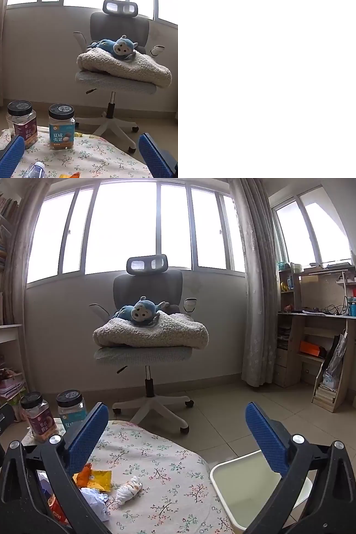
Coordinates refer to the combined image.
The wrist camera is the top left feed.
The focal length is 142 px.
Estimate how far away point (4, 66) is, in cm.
126.8
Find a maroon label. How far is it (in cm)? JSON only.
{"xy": [23, 127], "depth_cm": 45.9}
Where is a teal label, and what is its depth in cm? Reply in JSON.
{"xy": [61, 126], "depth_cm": 48.2}
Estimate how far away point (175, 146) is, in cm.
95.8
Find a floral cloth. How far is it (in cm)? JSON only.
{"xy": [107, 158], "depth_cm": 49.3}
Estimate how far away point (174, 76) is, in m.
1.336
